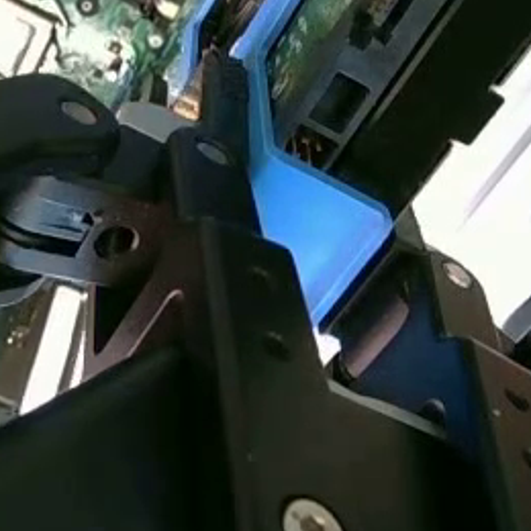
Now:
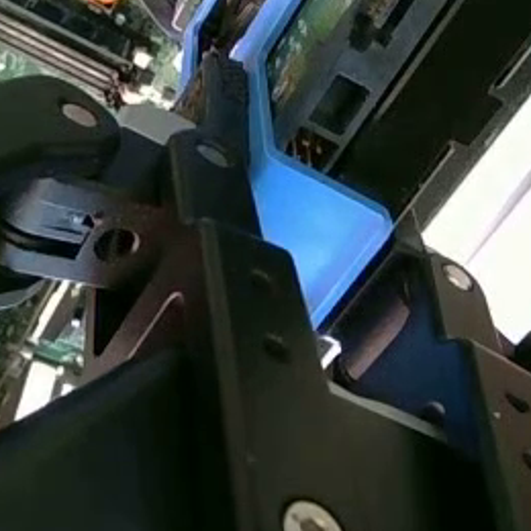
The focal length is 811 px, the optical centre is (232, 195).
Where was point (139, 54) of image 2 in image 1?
out of view
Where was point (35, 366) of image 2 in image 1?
[60, 291]
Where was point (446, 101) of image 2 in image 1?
moved
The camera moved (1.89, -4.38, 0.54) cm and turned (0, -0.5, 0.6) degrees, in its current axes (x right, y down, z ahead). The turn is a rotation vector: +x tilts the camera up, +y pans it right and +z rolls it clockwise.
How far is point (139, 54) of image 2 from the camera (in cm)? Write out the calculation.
Same point in image 1: out of view, so can't triangulate
Depth ≈ 37.3 cm
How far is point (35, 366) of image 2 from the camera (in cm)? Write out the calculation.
Same point in image 1: (60, 291)
Lens distortion: small
With the camera's turn undone = (60, 291) rotated by (0, 0.5, -0.6) degrees = (68, 293)
Disparity in y = 293 - 366 = -73 px
Pixels from centre = 293 - 195 = 98 px
Depth = (focal length * move down - pixels from centre * move ahead) / disparity = (811 * (-4.38) - 98 * 0.54) / (-73) = (-3552.18 - 52.92) / (-73) = -3605.1 / (-73) = 49.4 cm
